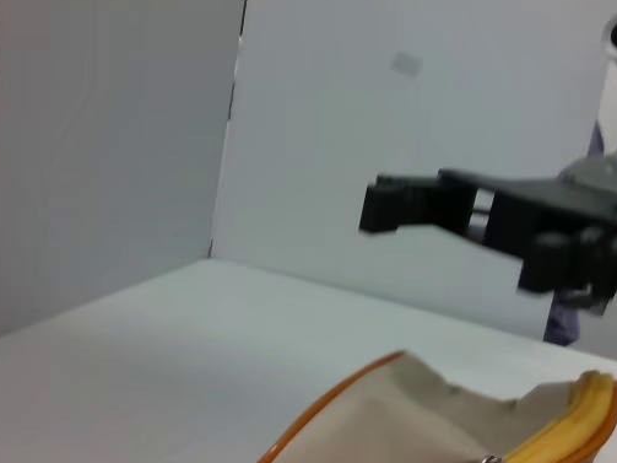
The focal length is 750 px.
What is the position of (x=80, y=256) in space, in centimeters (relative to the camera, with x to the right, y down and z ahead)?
(-21.4, 2.3, 69.5)

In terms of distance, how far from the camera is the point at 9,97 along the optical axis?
0.559m

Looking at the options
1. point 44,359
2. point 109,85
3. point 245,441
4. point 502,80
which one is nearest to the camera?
point 245,441

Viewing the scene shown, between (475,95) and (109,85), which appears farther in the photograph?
(475,95)

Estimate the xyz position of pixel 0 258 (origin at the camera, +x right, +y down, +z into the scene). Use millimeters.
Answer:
(-245, 21, 588)

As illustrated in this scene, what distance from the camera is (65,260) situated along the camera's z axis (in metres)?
0.674

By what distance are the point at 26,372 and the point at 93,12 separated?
0.305m

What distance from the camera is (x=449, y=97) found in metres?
0.865

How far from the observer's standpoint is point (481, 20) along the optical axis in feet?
2.764

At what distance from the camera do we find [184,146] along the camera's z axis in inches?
33.60

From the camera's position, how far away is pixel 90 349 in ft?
2.036

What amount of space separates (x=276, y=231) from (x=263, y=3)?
11.14 inches

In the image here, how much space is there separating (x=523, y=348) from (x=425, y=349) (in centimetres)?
12.6

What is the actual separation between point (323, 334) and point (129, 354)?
21.2 centimetres

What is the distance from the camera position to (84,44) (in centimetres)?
63.3

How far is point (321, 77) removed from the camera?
90.8 cm

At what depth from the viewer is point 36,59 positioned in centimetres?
57.9

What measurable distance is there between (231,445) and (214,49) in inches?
20.31

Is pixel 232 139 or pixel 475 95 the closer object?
pixel 475 95

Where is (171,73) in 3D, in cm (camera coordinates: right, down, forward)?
(-14.5, -16.7, 78.5)

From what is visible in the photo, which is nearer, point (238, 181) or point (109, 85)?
point (109, 85)

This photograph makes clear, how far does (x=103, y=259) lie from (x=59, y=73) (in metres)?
0.203

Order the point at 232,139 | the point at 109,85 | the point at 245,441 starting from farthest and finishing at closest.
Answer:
the point at 232,139
the point at 109,85
the point at 245,441
